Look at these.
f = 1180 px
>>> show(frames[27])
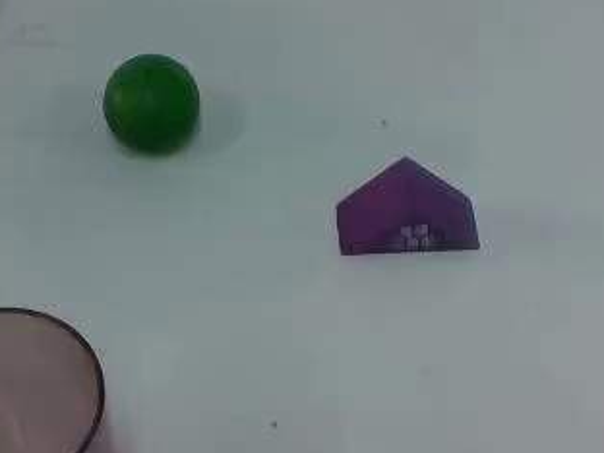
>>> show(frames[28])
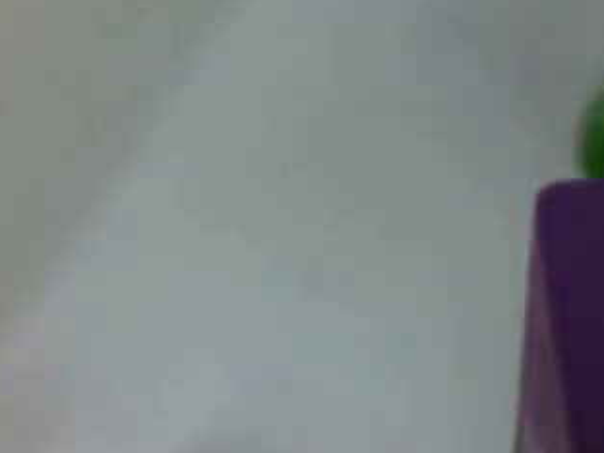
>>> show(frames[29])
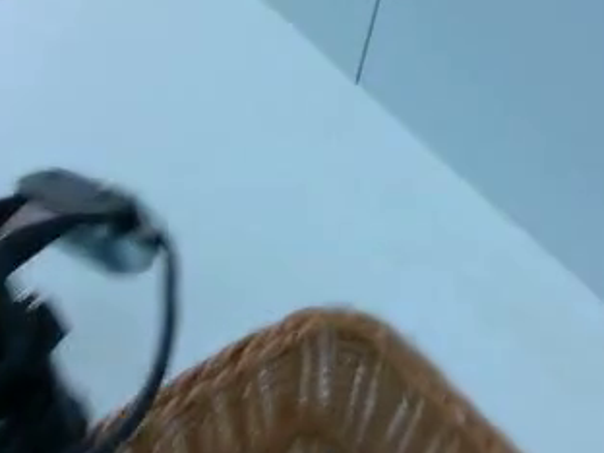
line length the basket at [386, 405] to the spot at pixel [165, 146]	27.7cm
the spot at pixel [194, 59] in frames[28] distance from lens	37.5cm
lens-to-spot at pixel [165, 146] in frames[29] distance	80.0cm
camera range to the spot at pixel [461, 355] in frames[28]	37.2cm
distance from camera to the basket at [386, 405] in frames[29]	60.8cm
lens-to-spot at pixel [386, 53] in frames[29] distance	87.3cm
